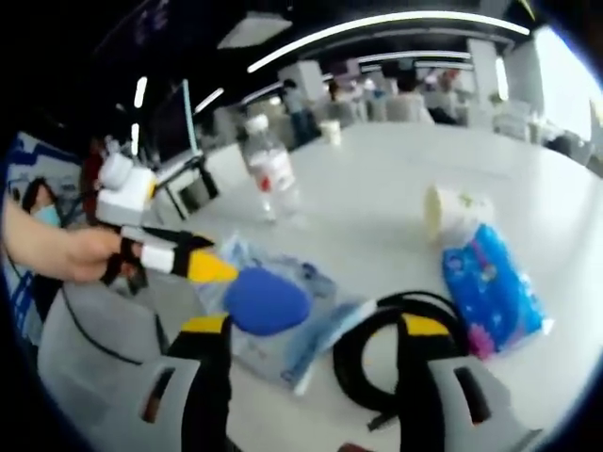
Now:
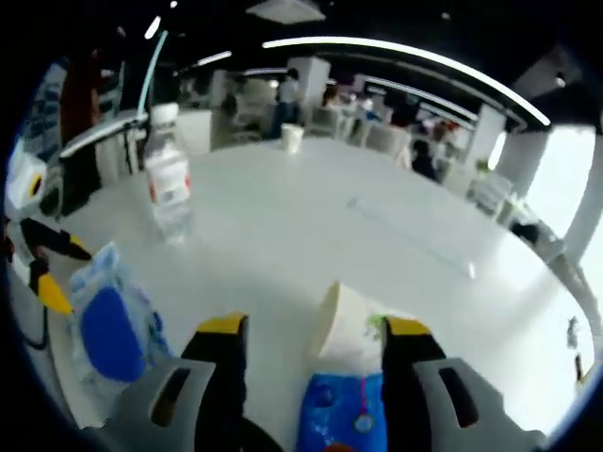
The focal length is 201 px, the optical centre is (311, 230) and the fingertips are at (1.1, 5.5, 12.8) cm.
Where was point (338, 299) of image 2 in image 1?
[439, 194]
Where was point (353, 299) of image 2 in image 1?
[445, 190]
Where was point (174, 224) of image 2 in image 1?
[287, 207]
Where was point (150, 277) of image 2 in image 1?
[286, 246]
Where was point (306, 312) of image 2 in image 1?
[416, 229]
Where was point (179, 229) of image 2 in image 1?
[291, 209]
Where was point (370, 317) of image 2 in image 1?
[459, 197]
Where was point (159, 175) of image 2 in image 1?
[271, 165]
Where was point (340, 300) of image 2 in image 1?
[440, 194]
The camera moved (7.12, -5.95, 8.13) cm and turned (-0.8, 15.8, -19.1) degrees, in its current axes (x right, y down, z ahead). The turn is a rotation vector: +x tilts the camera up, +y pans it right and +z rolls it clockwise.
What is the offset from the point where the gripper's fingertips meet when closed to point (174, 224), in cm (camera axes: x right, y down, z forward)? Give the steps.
In image 1: (287, 207)
Lens distortion: too large to triangulate
Depth ≈ 21.3 cm
Right of the camera ≈ -17.3 cm
Down from the camera ≈ -0.8 cm
From the fingertips = (right, down, depth) - fingertips = (-17.3, -0.8, 21.3) - (1.1, 5.5, 12.8) = (-18.4, -6.3, 8.5) cm
Between the fingers? no
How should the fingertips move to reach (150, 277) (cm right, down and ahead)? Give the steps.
In image 1: (286, 246)
Lens distortion: too large to triangulate
Depth ≈ 17.5 cm
Right of the camera ≈ -18.9 cm
Down from the camera ≈ 5.5 cm
From the fingertips = (right, down, depth) - fingertips = (-18.9, 5.5, 17.5) - (1.1, 5.5, 12.8) = (-20.0, 0.0, 4.7) cm
Between the fingers? no
